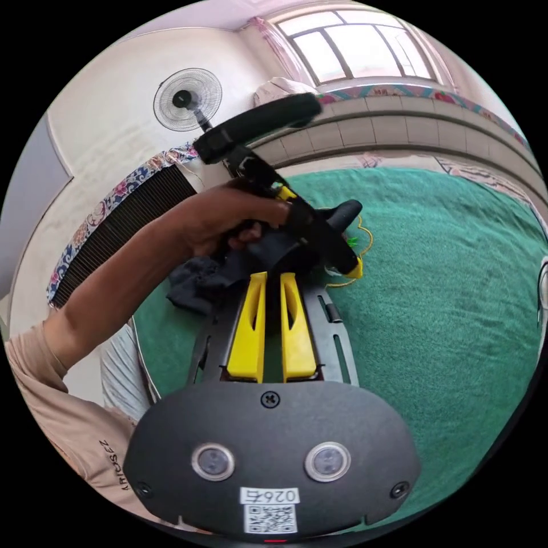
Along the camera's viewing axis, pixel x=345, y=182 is 859 millimeters out.
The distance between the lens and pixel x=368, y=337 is 383 millimeters.
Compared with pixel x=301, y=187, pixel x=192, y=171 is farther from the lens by 1490 millimeters.
